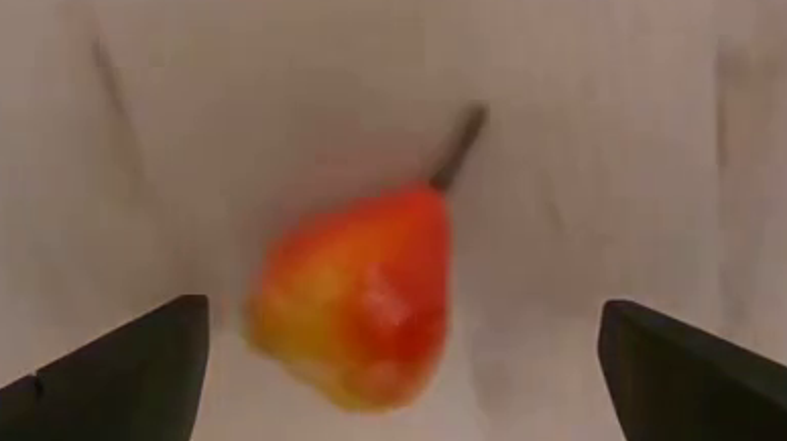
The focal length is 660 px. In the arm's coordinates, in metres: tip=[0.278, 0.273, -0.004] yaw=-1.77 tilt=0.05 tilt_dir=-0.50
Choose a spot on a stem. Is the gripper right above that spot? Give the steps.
Stem: at (460, 147)
Going straight down, the gripper lands at: (418, 321)
Offset right in the image ≈ 0.006 m
Offset up in the image ≈ 0.029 m
Image right, in the arm's axes = (cos(yaw), sin(yaw)) = (cos(-1.77), sin(-1.77)) = (-0.198, -0.980)
Image up, in the arm's axes = (-sin(yaw), cos(yaw)) = (0.980, -0.198)
Move = offset right * image right + offset up * image up = 0.006 * (-0.198, -0.980) + 0.029 * (0.980, -0.198) = (0.027, -0.012) m
Goal = tip + move = (0.278, 0.273) + (0.027, -0.012) = (0.305, 0.261) m
Distance to move = sqrt(0.027^2 + (-0.012)^2) = 0.030 m
Lined up (within 0.02 m)? 0.030 >= 0.02, so no
